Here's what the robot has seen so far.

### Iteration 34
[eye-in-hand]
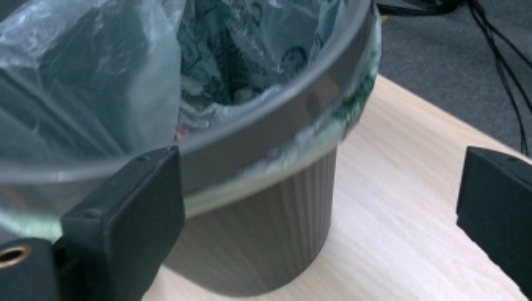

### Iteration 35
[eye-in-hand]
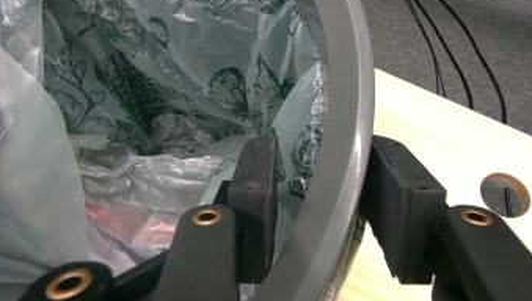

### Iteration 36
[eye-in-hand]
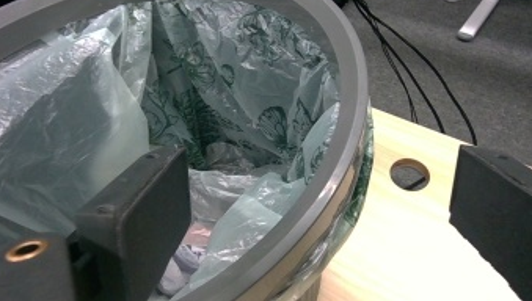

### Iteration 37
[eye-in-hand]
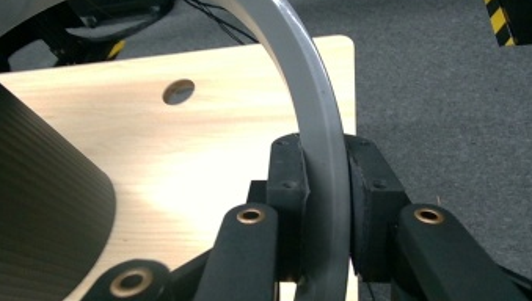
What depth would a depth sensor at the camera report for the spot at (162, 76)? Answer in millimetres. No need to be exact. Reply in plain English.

In this image, the depth of the spot at (162, 76) is roughly 530 mm.

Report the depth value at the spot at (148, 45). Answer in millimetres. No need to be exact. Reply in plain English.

Measured from the camera, the spot at (148, 45) is 1732 mm away.

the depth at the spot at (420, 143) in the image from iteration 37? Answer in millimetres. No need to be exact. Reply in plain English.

The camera sees the spot at (420, 143) in the image from iteration 37 at a depth of 1043 mm.

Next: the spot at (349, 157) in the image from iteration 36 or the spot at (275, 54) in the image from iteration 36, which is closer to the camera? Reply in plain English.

Out of the spot at (349, 157) in the image from iteration 36 and the spot at (275, 54) in the image from iteration 36, closest to the camera is the spot at (349, 157) in the image from iteration 36.

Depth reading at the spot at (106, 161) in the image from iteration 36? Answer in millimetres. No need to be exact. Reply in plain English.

The distance between the camera and the spot at (106, 161) in the image from iteration 36 comes out to 260 mm.

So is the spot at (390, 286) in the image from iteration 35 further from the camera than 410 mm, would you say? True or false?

False

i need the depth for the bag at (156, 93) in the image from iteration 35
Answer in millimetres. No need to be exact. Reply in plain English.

The depth of the bag at (156, 93) in the image from iteration 35 is 272 mm.

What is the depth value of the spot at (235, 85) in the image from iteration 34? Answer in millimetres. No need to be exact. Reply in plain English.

The estimated depth of the spot at (235, 85) in the image from iteration 34 from the camera is 370 mm.

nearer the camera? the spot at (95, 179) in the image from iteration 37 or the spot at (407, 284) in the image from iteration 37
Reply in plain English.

When the spot at (95, 179) in the image from iteration 37 and the spot at (407, 284) in the image from iteration 37 are compared by distance to the camera, the closer is the spot at (407, 284) in the image from iteration 37.

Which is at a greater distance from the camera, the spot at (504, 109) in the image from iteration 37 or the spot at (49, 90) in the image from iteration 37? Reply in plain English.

Checking the spot at (504, 109) in the image from iteration 37 against the spot at (49, 90) in the image from iteration 37, the farther from the camera turns out to be the spot at (504, 109) in the image from iteration 37.

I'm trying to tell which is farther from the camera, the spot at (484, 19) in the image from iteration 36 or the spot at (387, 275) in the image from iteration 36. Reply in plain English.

Of the pair the spot at (484, 19) in the image from iteration 36 and the spot at (387, 275) in the image from iteration 36, the one farther out is the spot at (484, 19) in the image from iteration 36.

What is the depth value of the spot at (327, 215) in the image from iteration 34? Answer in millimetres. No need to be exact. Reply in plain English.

From the lens, the spot at (327, 215) in the image from iteration 34 is about 328 mm away.

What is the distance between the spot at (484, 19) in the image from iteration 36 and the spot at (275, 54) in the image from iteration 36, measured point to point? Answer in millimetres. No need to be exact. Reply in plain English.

The spot at (484, 19) in the image from iteration 36 and the spot at (275, 54) in the image from iteration 36 are 1715 mm apart.

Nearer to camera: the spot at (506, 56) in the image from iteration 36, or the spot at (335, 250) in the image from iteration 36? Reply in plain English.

Of the spot at (506, 56) in the image from iteration 36 and the spot at (335, 250) in the image from iteration 36, the camera is closer to the spot at (335, 250) in the image from iteration 36.

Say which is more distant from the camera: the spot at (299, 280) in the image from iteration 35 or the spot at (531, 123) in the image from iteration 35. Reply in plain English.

Seen from the camera, of the spot at (299, 280) in the image from iteration 35 and the spot at (531, 123) in the image from iteration 35 the further one is the spot at (531, 123) in the image from iteration 35.

